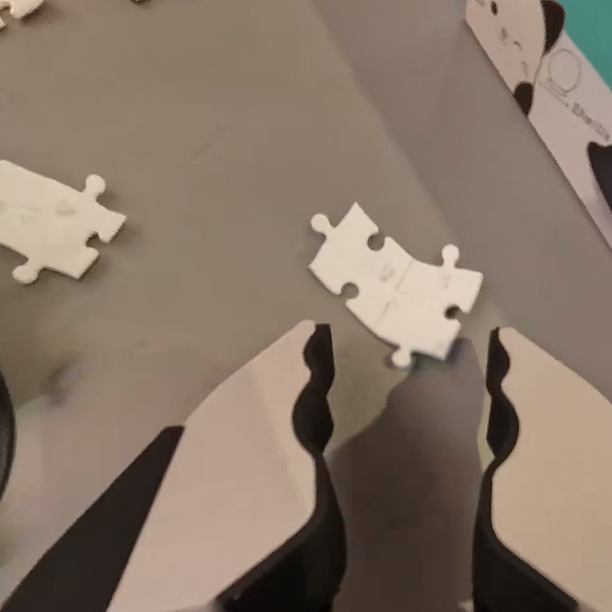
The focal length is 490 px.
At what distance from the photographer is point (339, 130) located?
17.8 centimetres

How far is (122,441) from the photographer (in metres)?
0.154

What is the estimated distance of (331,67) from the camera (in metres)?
0.184

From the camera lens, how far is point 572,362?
0.478ft

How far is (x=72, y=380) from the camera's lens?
0.529 feet

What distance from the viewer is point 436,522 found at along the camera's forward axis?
13.7cm

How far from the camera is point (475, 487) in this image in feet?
0.453

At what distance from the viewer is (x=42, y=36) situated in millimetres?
195

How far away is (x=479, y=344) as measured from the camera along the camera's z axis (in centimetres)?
15.1
